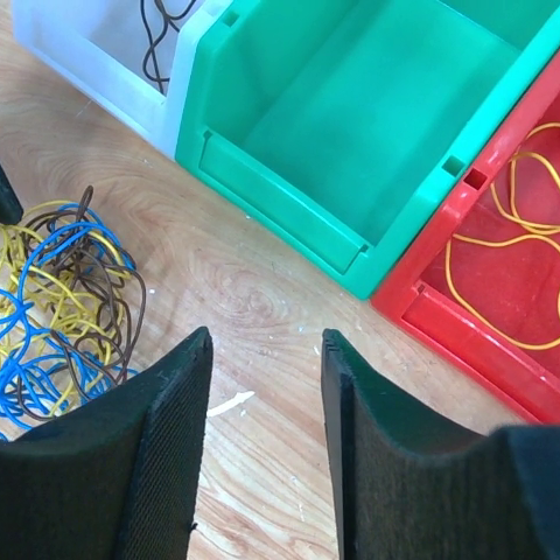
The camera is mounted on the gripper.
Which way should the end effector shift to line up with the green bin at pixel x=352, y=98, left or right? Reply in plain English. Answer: Right, that's it.
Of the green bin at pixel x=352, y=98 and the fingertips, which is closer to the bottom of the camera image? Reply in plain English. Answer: The fingertips are closer to the bottom edge than the green bin at pixel x=352, y=98.
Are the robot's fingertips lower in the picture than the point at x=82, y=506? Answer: No.
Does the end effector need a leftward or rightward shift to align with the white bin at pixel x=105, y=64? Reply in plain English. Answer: Left, judging by the image.
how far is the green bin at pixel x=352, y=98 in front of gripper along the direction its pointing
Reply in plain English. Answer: 7.0in in the pointing direction.
